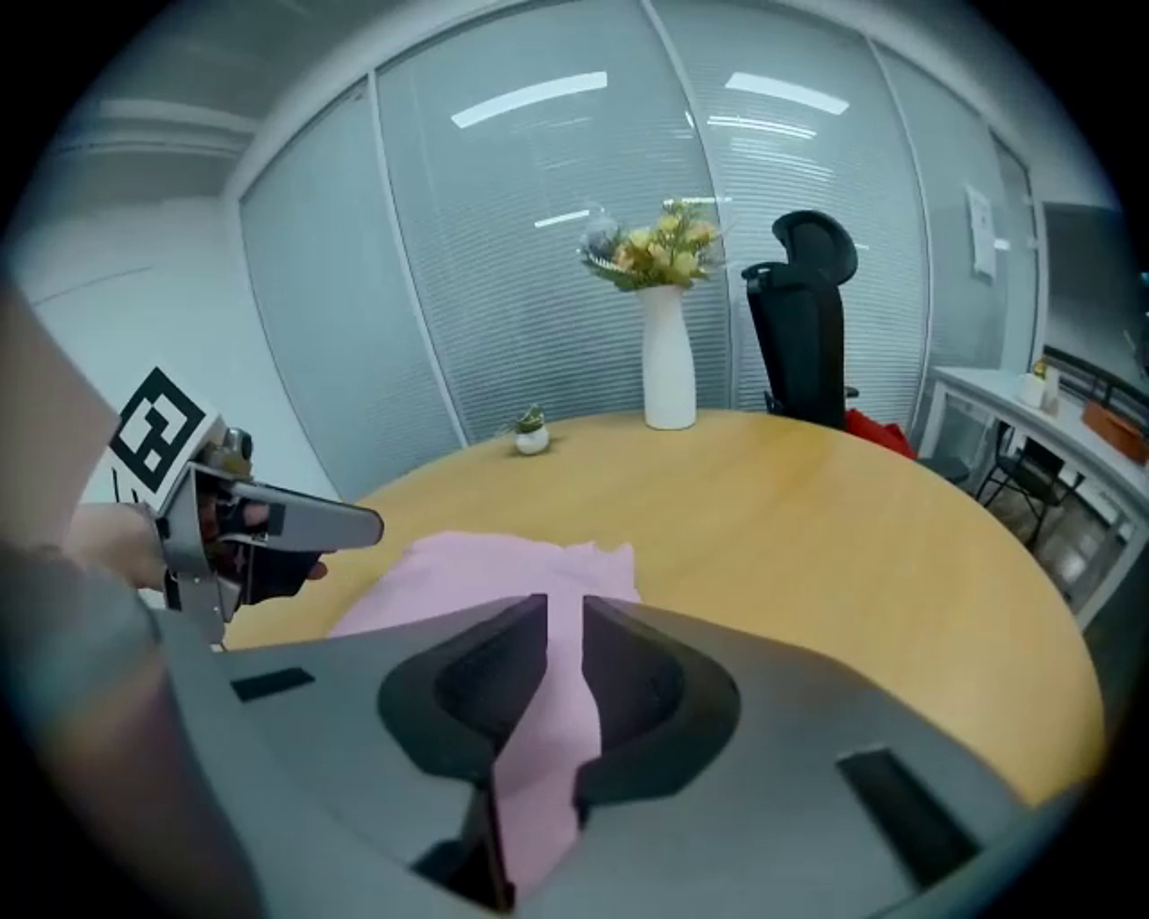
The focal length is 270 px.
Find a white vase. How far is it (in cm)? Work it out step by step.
Position in the image: (668, 361)
Edge pixels: (642, 359), (691, 355)
Span in pixels = √((691 - 642)² + (359 - 355)²) = 49 px
True span ≈ 7.8 cm
Distance = focal length · true span / span in pixels = 270 · 7.8 / 49 = 43.0 cm
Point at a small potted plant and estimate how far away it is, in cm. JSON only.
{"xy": [532, 435], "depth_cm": 42.5}
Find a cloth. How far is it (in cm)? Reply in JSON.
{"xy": [580, 573], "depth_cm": 20.4}
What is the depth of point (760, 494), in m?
0.26
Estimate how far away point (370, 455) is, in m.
1.12
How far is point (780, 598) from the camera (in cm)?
15.9
